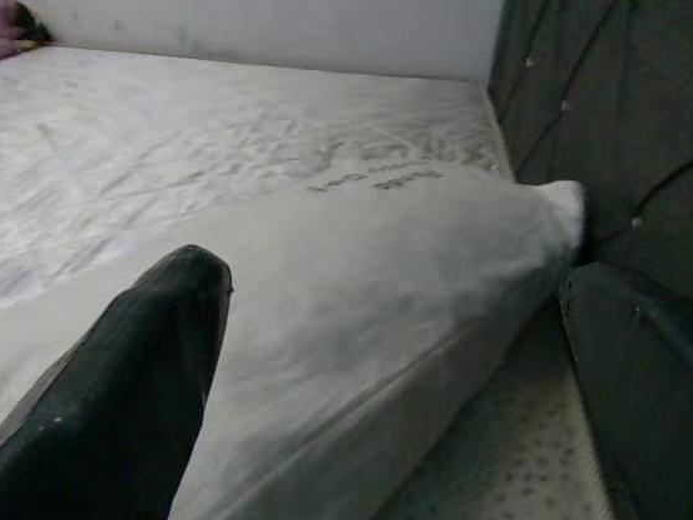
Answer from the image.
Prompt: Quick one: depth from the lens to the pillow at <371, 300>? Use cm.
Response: I'd estimate 36.7 centimeters.

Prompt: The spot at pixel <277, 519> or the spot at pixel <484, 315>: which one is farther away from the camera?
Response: That would be the spot at pixel <484, 315>.

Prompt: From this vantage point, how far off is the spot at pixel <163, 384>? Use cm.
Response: That's 7.0 centimeters.

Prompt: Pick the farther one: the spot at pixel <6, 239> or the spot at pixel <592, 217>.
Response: The spot at pixel <6, 239> is the more distant one.

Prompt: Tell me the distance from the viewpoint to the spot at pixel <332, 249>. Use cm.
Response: The camera is 40.1 centimeters from the spot at pixel <332, 249>.

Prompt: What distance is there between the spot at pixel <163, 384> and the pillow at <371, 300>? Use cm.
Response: About 30.0 centimeters, straight-line.

